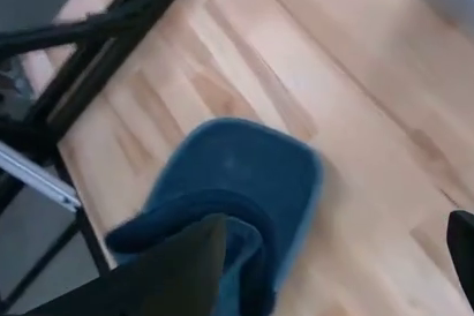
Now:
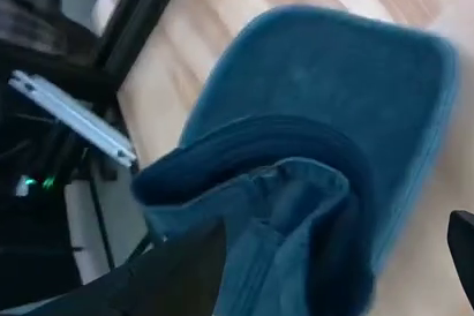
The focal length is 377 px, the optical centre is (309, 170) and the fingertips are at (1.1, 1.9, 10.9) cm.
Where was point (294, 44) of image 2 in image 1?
[227, 142]
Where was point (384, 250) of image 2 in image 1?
[282, 277]
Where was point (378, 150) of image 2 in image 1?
[279, 218]
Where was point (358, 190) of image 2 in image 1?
[268, 244]
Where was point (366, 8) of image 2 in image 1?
[273, 121]
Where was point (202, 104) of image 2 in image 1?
[162, 181]
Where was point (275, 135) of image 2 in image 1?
[215, 202]
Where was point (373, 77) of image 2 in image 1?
[277, 172]
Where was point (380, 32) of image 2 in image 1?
[281, 141]
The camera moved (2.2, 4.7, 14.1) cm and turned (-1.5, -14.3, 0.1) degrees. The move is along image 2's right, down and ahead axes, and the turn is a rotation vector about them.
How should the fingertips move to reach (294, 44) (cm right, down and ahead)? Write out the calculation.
In image 1: (227, 142)
Lens distortion: small
With the camera's turn undone = (227, 142) rotated by (1.5, 14.3, -0.1) degrees = (322, 133)
Shift in y = 133 - 44 = 89 px
Pixels from centre = 133 - 170 = -37 px
Depth = (focal length · move down - pixels from centre · move ahead) / shift = (377 · 4.7 - (-37) · 14.1) / 89 = (1771.9 - (-521.7)) / 89 = 2293.6 / 89 = 25.8 cm
Right of the camera = (x - centre x) · depth / focal length = (294 - 309) · 25.8 / 377 = -1.0 cm
Down from the camera = (y - centre y) · depth / focal length = (44 - 170) · 25.8 / 377 = -8.6 cm
Offset = (right, down, depth) - fingertips = (-1.0, -8.6, 25.8) - (1.1, 1.9, 10.9) = (-2.1, -10.5, 14.9) cm
If I closed now, would that point be between the fingertips? no
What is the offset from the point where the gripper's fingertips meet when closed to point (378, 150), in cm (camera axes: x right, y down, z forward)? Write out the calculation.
In image 1: (279, 218)
Lens distortion: small
With the camera's turn undone = (279, 218) rotated by (1.5, 14.3, -0.1) degrees = (374, 208)
Shift in y = 208 - 150 = 58 px
Pixels from centre = 208 - 170 = 38 px
Depth = (focal length · move down - pixels from centre · move ahead) / shift = (377 · 4.7 - 38 · 14.1) / 58 = (1771.9 - 535.8) / 58 = 1236.1 / 58 = 21.3 cm
Right of the camera = (x - centre x) · depth / focal length = (378 - 309) · 21.3 / 377 = 3.9 cm
Down from the camera = (y - centre y) · depth / focal length = (150 - 170) · 21.3 / 377 = -1.1 cm
Offset = (right, down, depth) - fingertips = (3.9, -1.1, 21.3) - (1.1, 1.9, 10.9) = (2.8, -3.0, 10.4) cm
If I closed now, would that point be between the fingertips? no
